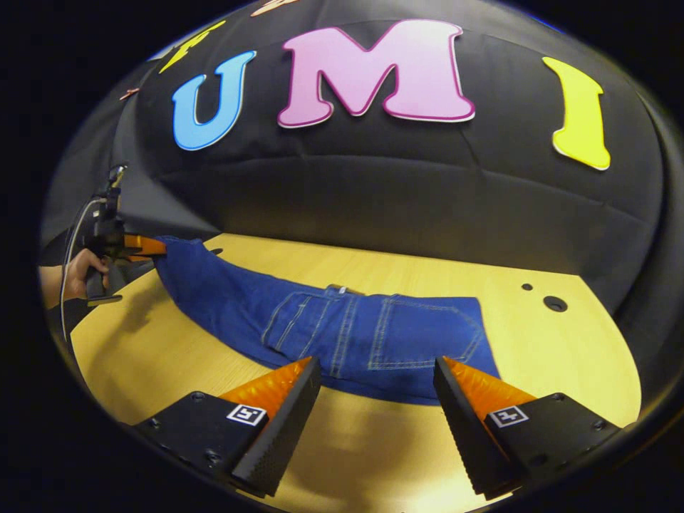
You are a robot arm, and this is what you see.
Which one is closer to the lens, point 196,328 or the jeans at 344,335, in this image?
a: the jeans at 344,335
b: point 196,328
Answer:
a
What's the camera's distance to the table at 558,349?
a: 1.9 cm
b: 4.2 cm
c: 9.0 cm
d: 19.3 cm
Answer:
d
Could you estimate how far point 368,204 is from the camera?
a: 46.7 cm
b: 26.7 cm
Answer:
a
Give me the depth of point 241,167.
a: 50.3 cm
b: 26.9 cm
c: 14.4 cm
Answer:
a
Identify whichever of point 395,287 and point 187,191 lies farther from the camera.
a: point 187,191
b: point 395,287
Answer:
a
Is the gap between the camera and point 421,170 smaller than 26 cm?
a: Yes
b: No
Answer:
b
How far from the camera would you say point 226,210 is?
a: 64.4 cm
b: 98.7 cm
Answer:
a
